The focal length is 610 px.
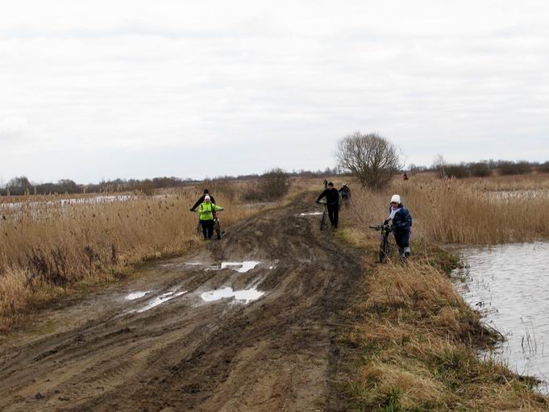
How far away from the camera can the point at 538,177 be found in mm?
54466

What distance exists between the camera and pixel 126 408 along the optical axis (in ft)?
19.2

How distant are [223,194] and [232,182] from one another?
10.2m

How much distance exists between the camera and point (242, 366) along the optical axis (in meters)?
7.18

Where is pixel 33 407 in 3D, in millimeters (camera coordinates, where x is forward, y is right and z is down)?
(5916, -2341, 1958)

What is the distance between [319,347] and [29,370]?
359 cm

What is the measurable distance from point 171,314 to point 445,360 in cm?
473

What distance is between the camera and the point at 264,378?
22.1 ft

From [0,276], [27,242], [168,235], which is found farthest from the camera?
[168,235]

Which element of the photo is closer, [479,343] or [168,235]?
[479,343]

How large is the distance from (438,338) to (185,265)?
875 cm

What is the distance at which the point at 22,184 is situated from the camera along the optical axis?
2310 cm

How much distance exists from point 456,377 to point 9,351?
5748mm

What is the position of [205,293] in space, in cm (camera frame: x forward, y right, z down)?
(1189, -136, 172)

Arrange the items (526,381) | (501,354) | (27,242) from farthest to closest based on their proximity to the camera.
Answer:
(27,242) > (501,354) > (526,381)

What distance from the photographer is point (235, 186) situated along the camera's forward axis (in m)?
46.5

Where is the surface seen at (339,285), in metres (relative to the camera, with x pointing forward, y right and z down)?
(12.58, 1.35, 1.64)

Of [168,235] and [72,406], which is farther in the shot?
[168,235]

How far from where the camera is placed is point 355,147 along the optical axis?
45.7 metres

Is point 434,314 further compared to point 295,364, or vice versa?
point 434,314

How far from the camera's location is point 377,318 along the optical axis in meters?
9.47

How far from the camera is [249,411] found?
5.73 m

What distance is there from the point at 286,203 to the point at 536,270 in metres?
27.7
